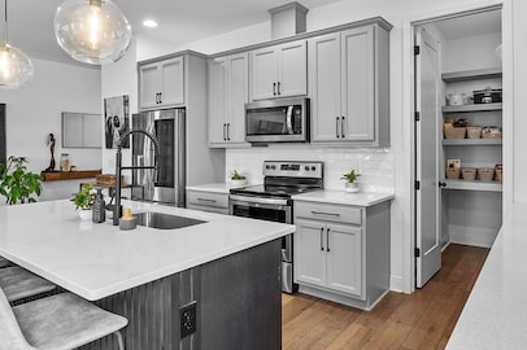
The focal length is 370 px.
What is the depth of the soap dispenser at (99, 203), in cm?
219.7
